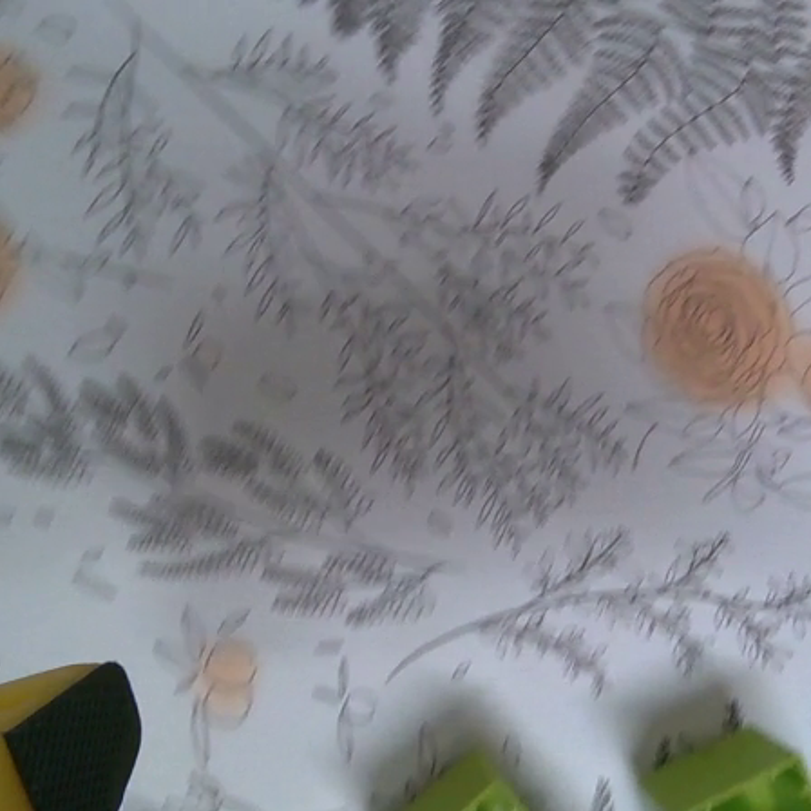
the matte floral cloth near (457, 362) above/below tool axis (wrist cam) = Up 1.5 centimetres
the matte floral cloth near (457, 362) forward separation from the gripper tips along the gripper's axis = 8.6 centimetres
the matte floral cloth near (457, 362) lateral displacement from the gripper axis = Left 0.3 centimetres
